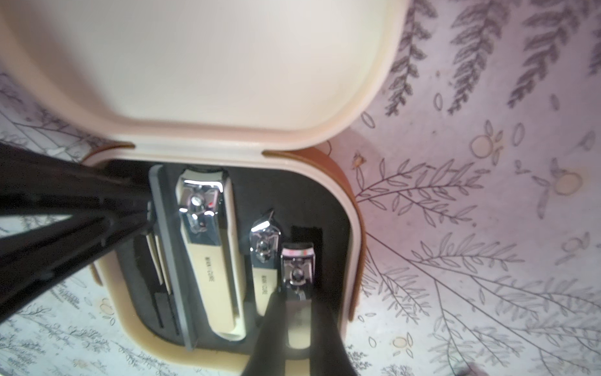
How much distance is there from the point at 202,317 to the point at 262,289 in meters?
0.038

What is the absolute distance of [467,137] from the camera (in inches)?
3.01

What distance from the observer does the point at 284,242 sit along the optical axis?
9.0 centimetres

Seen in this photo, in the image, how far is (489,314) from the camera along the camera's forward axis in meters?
0.106

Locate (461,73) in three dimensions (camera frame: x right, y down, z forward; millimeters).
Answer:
(51, -34, 69)

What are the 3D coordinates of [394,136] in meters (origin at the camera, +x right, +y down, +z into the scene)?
(0.033, -0.017, 0.078)

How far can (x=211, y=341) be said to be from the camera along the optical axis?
11.4 centimetres

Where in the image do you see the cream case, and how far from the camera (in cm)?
[355,227], 7.9 cm

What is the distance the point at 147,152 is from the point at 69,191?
2.1 cm

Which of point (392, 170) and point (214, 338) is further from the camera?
point (214, 338)

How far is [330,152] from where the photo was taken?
0.271 feet

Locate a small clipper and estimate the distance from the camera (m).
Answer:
[298, 263], 0.088 m

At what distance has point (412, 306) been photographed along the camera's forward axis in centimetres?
10.8

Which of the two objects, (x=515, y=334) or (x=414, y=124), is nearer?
(x=414, y=124)

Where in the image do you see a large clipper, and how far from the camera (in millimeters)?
[208, 260], 89 millimeters

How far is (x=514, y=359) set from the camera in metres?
0.116

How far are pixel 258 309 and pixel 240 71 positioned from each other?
9.2 cm

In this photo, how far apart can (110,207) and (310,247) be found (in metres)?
0.071

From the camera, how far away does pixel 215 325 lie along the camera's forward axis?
0.347ft

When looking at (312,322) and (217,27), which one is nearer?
(217,27)
